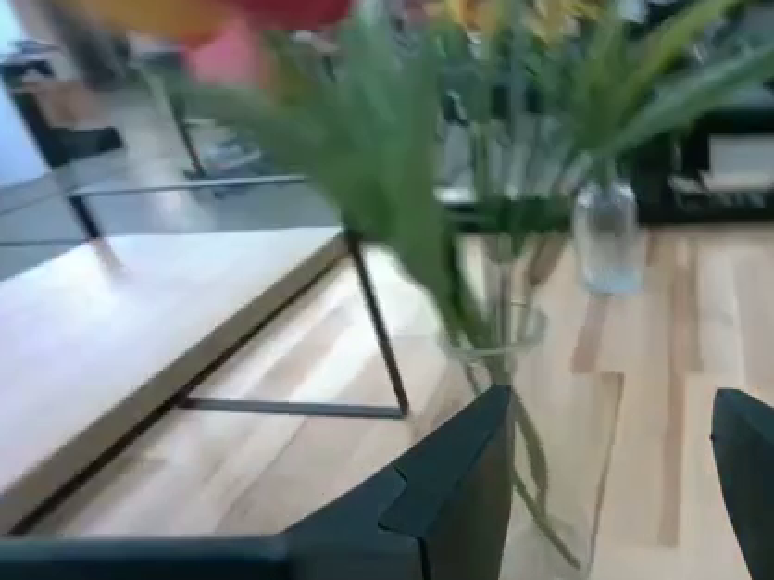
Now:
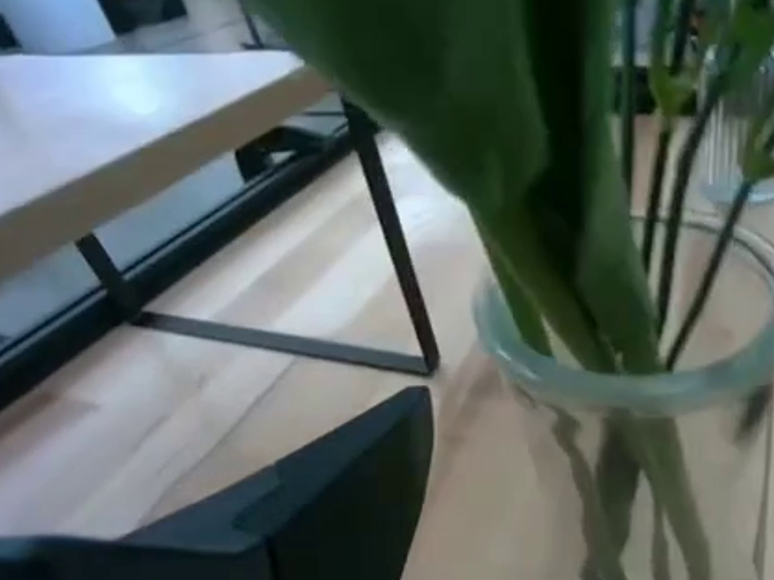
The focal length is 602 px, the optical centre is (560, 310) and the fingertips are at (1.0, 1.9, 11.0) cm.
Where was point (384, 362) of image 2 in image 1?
[371, 412]
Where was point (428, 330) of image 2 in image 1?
[404, 385]
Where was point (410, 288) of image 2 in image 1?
[393, 357]
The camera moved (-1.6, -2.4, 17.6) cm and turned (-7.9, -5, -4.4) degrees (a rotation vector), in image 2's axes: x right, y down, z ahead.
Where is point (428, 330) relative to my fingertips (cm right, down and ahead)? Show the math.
In image 1: (404, 385)
Lens distortion: small
Corrected for the turn = (404, 385) rotated by (7.9, 5, 4.4) degrees = (458, 291)
Parallax in y = 291 − 330 = -39 px
Pixels from centre = 291 − 310 = -19 px
Depth = (focal length × move down − pixels from centre × move ahead) ÷ parallax = (602 × (-2.4) − (-19) × 17.6) ÷ (-39) = (-1444.8 − (-334.4)) ÷ (-39) = -1110.4 ÷ (-39) = 28.5 cm
Right of the camera = (x − centre x) × depth ÷ focal length = (428 − 560) × 28.5 ÷ 602 = -6.2 cm
Down from the camera = (y − centre y) × depth ÷ focal length = (330 − 310) × 28.5 ÷ 602 = 0.9 cm
Offset = (right, down, depth) − fingertips = (-6.2, 0.9, 28.5) − (1.0, 1.9, 11.0) = (-7.2, -1.0, 17.5) cm
Between the fingers? no
